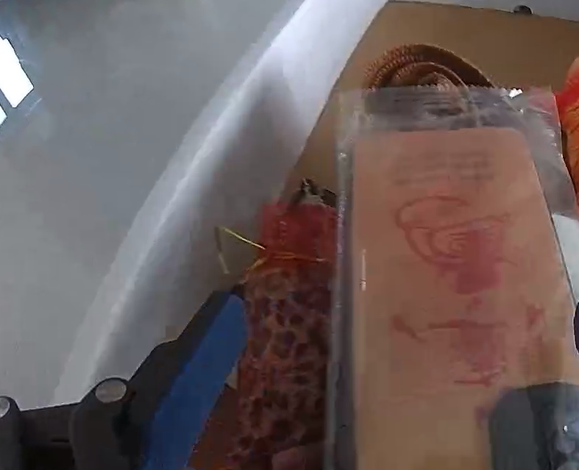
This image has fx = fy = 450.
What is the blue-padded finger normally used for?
It is used for gripping and picking up objects.
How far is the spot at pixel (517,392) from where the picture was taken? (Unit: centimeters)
Its depth is about 11.6 centimeters.
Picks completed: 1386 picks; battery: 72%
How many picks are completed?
1386 picks
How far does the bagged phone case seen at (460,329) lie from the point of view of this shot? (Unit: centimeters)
Close to 13.1 centimeters.
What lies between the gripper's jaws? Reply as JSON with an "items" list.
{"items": ["red and brown patterned pouch", "flat peach item in clear plastic"]}
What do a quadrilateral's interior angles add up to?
They add up to 360 degrees.
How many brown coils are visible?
There is one brown coil visible.
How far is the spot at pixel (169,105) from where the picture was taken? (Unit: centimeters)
Its depth is about 153.0 centimeters.
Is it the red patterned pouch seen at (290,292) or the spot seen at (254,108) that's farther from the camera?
I'd go with the spot seen at (254,108).
